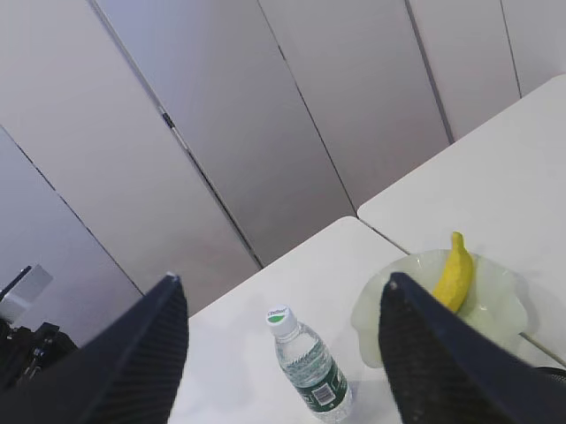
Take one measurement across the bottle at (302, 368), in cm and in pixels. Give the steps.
Real size ≈ 5.9 cm
Edges: (287, 378), (329, 351)
Size in pixels = √((329 − 287)² + (378 − 351)²) = 50 px
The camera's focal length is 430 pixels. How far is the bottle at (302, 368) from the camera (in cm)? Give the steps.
Depth = focal length × real size / size in pixels = 430 × 5.9 / 50 = 50.7 cm
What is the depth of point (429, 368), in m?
0.087
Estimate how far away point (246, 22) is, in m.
1.233
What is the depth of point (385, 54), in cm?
139.0
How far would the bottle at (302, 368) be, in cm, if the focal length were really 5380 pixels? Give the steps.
Depth = focal length × real size / size in pixels = 5380 × 5.9 / 50 = 634.8 cm
